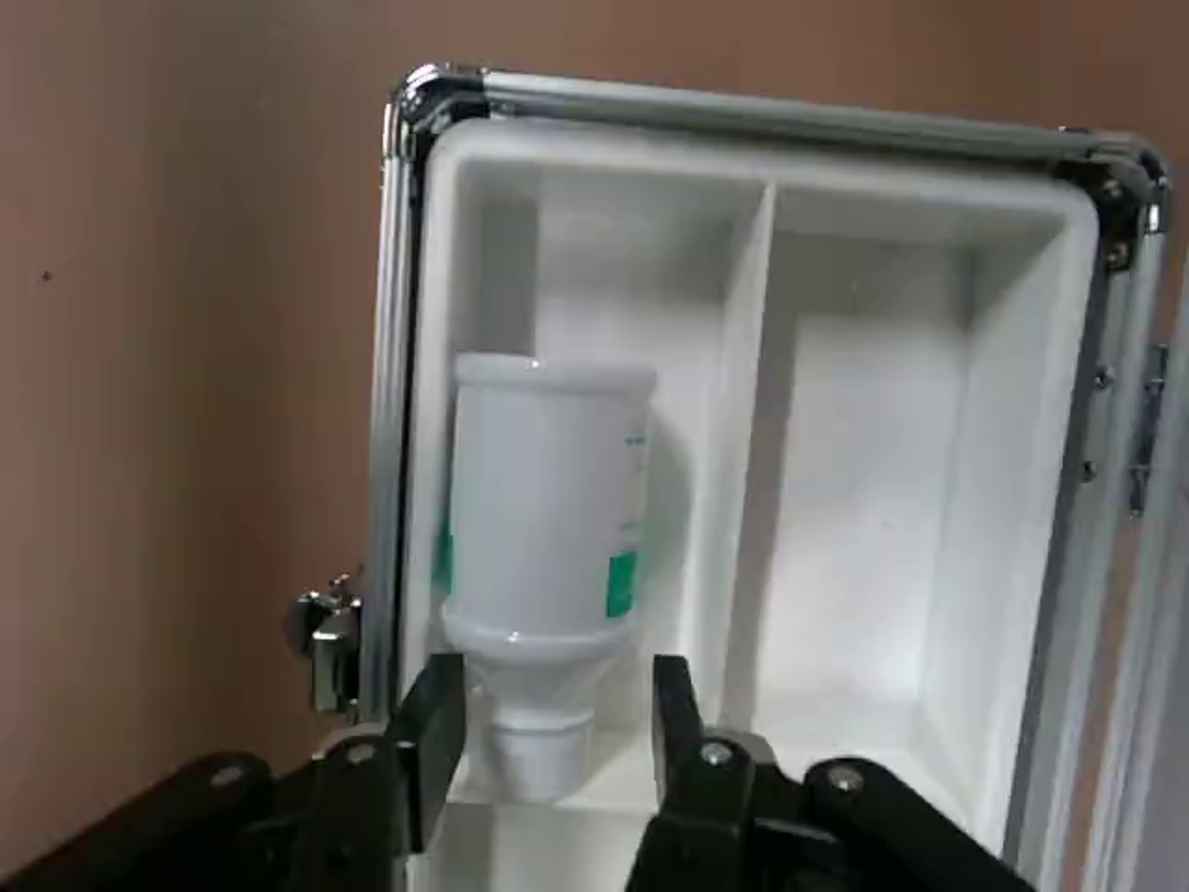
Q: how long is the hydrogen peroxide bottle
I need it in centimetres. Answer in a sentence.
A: It comes to about 9.7 centimetres.
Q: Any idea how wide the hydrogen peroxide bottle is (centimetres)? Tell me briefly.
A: Maybe 4.2 centimetres.
